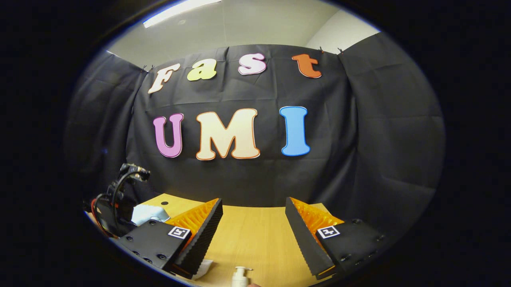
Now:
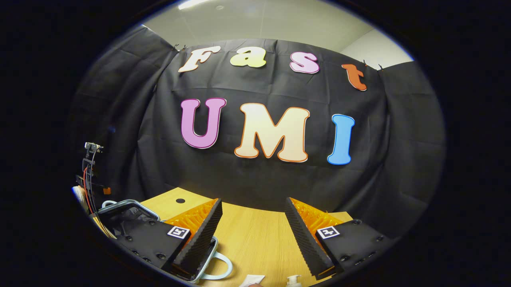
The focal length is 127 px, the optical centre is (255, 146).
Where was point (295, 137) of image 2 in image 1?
[245, 136]
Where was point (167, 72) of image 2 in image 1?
[140, 94]
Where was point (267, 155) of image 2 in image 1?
[222, 155]
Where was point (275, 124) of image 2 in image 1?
[226, 127]
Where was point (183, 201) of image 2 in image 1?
[167, 203]
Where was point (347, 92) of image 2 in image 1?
[298, 83]
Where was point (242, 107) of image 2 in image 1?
[197, 118]
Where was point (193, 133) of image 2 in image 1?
[165, 145]
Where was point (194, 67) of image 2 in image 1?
[159, 87]
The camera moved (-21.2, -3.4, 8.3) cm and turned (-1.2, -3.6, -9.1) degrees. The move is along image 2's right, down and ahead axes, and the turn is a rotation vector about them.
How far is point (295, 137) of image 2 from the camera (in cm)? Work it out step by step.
Same point in image 1: (245, 136)
Lens distortion: small
With the camera's turn undone = (245, 136) rotated by (1.2, 3.6, 9.1) degrees = (255, 133)
Disparity in x = 255 - 295 = -40 px
Pixels from centre = 255 - 255 = 0 px
Depth = (focal length × move right - pixels from centre × move ahead) / disparity = (127 × (-21.2) - 0 × 8.3) / (-40) = (-2692.4 - 0) / (-40) = -2692.4 / (-40) = 67.3 cm
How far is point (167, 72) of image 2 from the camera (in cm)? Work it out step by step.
Same point in image 1: (140, 94)
Lens distortion: too large to triangulate
Depth ≈ 73.0 cm
